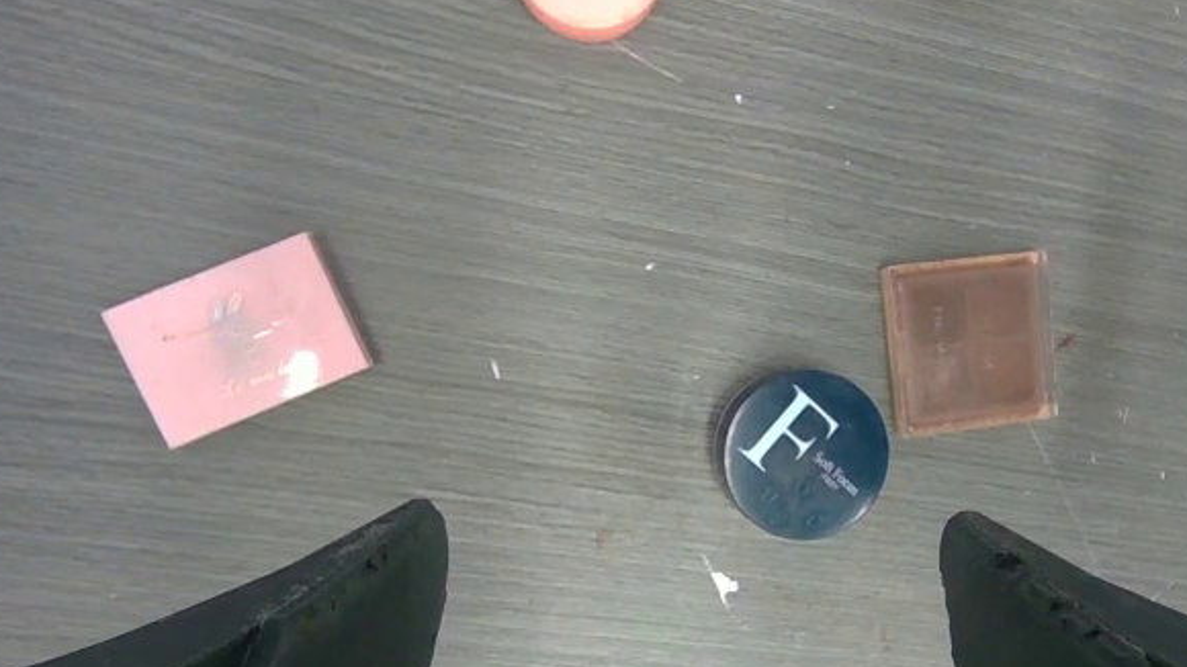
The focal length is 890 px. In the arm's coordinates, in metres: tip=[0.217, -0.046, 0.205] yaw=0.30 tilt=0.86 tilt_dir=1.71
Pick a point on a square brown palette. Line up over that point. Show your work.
Square brown palette: at (969, 303)
Where the gripper would land: (605, 454)
Offset right in the image ~ 0.143 m
Offset up in the image ~ 0.059 m
Image right, in the arm's axes = (cos(yaw), sin(yaw)) = (cos(0.30), sin(0.30)) = (0.955, 0.296)
Image up, in the arm's axes = (-sin(yaw), cos(yaw)) = (-0.296, 0.955)
Move = offset right * image right + offset up * image up = 0.143 * (0.955, 0.296) + 0.059 * (-0.296, 0.955) = (0.119, 0.099) m
New position = tip + move = (0.217, -0.046) + (0.119, 0.099) = (0.336, 0.053) m
Distance to move = sqrt(0.119**2 + 0.099**2) = 0.155 m
Lined up already (within 0.02 m)? 0.155 >= 0.02, so no
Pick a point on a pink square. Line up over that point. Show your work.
Pink square: at (238, 338)
Where the gripper would land: (605, 454)
Offset right in the image ~ -0.128 m
Offset up in the image ~ 0.043 m
Image right, in the arm's axes = (cos(yaw), sin(yaw)) = (cos(0.30), sin(0.30)) = (0.955, 0.296)
Image up, in the arm's axes = (-sin(yaw), cos(yaw)) = (-0.296, 0.955)
Move = offset right * image right + offset up * image up = -0.128 * (0.955, 0.296) + 0.043 * (-0.296, 0.955) = (-0.135, 0.003) m
New position = tip + move = (0.217, -0.046) + (-0.135, 0.003) = (0.082, -0.043) m
Distance to move = sqrt((-0.135)**2 + 0.003**2) = 0.135 m
Lined up already (within 0.02 m)? 0.135 >= 0.02, so no
